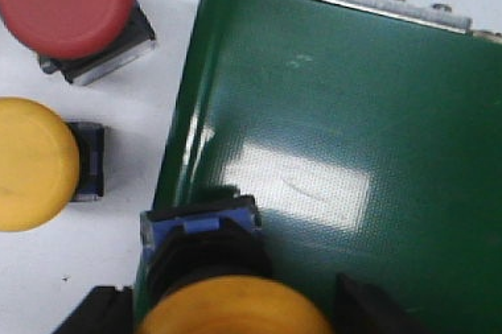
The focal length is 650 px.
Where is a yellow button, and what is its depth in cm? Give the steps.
Pixel: (8, 156)
Endpoints: (9, 98), (9, 230)
Size in pixels = 230 - 98 = 132 px
Actual size ≈ 3.7 cm
Depth = focal length * actual size / size in pixels = 650 * 3.7 / 132 = 18.2 cm
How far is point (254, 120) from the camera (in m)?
0.191
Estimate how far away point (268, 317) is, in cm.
10.4
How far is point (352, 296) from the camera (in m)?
0.111
